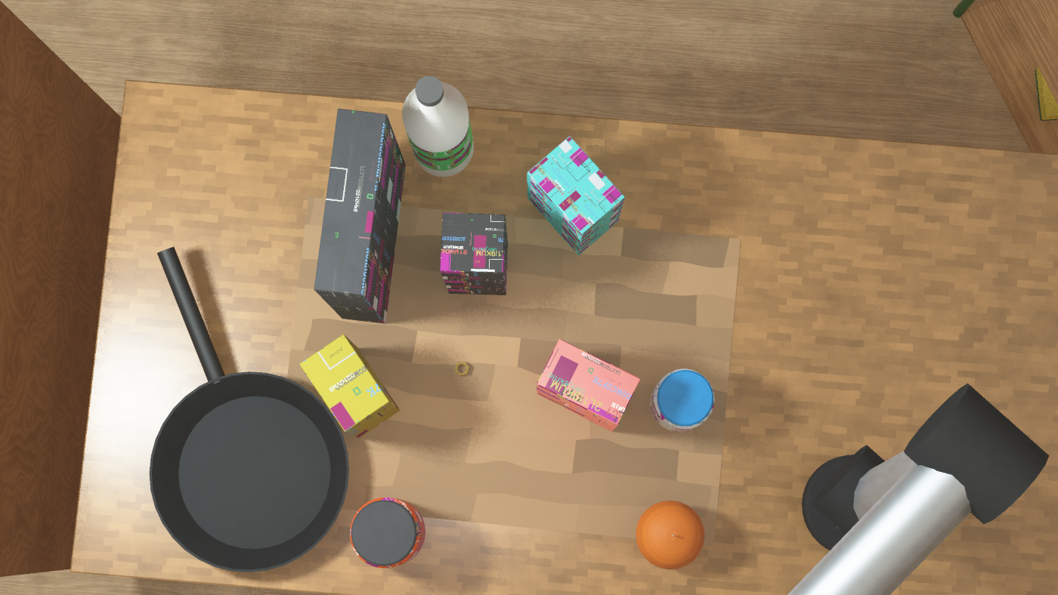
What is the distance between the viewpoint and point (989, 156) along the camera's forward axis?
222.0 cm

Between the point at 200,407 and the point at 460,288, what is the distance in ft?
1.15

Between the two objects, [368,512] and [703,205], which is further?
[703,205]

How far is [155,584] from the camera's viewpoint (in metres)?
2.89

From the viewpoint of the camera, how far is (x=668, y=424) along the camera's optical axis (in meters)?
2.10

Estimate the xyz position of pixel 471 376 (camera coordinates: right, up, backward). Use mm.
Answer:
(-71, -97, -2187)

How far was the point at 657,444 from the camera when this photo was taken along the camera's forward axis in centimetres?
217.6

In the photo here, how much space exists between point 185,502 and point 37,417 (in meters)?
0.23

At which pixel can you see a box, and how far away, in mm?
(349, 386), 2018 mm

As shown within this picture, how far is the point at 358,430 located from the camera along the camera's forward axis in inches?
82.40

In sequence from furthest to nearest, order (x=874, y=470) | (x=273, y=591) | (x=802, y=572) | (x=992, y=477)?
1. (x=273, y=591)
2. (x=802, y=572)
3. (x=874, y=470)
4. (x=992, y=477)

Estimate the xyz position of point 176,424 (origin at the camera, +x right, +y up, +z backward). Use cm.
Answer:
(-42.7, -15.4, -215.2)

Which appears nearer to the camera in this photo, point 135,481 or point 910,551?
point 910,551

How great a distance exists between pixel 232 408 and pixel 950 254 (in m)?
0.91

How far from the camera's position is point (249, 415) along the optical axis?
217.8 centimetres

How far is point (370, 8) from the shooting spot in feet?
9.86

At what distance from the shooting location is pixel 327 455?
2172 millimetres

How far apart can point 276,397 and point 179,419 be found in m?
0.12
